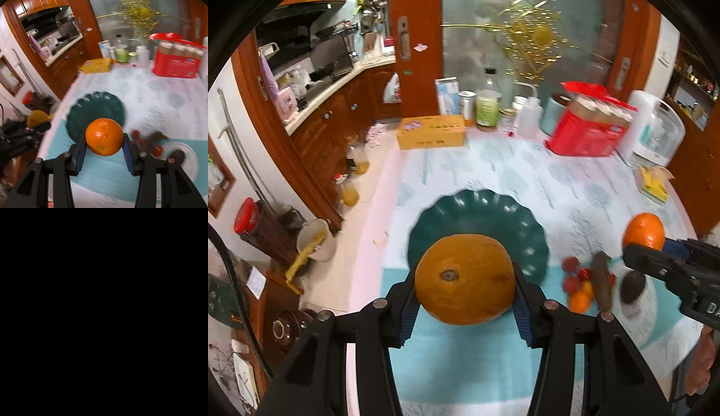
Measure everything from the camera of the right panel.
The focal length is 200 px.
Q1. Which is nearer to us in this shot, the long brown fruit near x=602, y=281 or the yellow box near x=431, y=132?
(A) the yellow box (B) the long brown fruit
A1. (B)

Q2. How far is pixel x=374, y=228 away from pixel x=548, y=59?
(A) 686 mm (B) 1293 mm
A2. (A)

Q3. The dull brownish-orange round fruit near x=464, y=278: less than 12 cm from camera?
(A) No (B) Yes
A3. (B)

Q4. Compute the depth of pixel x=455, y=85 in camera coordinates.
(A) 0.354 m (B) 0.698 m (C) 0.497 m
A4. (C)

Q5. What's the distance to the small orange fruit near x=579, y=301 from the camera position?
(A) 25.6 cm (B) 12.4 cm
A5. (A)

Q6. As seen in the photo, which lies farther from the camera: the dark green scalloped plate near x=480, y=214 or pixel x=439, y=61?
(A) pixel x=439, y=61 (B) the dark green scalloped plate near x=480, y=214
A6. (A)

